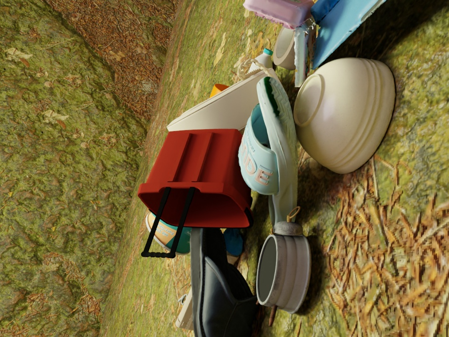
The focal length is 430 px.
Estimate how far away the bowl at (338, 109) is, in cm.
53.8
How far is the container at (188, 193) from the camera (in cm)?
59.6
